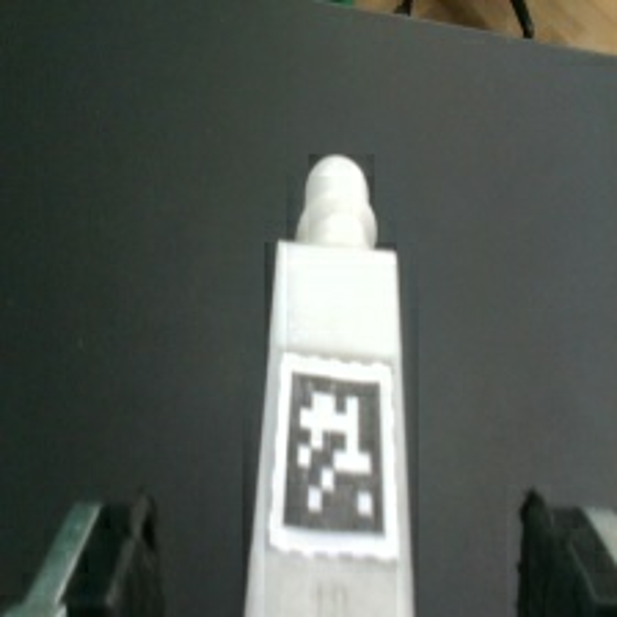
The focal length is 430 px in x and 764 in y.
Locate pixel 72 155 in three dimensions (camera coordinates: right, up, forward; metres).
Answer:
(-0.092, 0.032, 0.168)

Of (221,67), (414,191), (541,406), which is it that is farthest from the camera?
(221,67)

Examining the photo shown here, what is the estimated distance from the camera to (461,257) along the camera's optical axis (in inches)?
5.87

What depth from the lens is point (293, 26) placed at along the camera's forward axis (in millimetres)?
198

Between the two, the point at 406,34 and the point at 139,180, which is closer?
the point at 139,180

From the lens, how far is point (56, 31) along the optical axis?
0.197 metres

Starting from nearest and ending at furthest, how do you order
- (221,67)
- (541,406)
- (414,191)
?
(541,406)
(414,191)
(221,67)

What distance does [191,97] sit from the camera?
181 millimetres

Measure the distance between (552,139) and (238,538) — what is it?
144 millimetres

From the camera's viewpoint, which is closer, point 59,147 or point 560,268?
point 560,268

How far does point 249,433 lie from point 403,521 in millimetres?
54

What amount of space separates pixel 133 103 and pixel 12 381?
7.8 cm

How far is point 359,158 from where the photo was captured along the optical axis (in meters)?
0.167

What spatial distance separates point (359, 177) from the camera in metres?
0.130

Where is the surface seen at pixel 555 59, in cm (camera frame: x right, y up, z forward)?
(10.4, 5.9, 18.8)

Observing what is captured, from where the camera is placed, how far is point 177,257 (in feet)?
0.491

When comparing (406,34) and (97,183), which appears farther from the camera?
(406,34)

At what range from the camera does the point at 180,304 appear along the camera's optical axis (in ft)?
0.467

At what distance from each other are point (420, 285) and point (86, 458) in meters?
0.105

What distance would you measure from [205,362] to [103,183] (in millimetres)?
64

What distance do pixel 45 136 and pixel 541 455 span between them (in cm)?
18.7

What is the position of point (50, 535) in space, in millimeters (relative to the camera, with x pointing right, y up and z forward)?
(-69, -34, 115)

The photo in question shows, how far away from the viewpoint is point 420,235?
15.3cm
